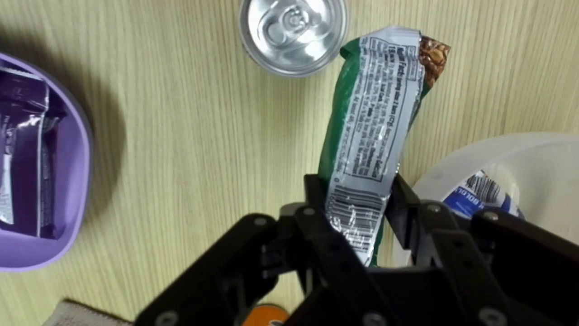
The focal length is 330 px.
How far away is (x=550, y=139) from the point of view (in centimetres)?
23.6

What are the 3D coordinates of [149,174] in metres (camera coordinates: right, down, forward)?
(-0.126, 0.013, 0.292)

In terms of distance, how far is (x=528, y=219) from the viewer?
0.334m

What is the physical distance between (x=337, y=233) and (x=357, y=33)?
0.205 metres

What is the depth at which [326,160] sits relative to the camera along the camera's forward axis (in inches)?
6.19

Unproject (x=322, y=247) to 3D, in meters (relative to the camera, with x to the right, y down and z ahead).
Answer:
(0.009, 0.026, 0.096)

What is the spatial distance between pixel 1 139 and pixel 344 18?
0.247m

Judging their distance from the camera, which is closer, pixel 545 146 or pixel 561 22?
pixel 561 22

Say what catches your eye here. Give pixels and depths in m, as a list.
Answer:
- silver Coke can (294,33): 0.163 m
- purple plate (84,181): 0.257 m
- translucent bowl (445,165): 0.254 m

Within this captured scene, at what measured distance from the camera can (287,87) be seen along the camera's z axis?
27.4 centimetres

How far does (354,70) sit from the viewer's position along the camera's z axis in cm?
14.0

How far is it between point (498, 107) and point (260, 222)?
269 millimetres

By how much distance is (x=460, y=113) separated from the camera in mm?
293

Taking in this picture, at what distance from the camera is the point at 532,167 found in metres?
0.313

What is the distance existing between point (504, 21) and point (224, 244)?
287mm

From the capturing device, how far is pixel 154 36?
0.253 meters

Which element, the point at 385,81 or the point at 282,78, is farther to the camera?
the point at 282,78

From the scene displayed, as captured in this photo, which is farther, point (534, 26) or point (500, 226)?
point (534, 26)
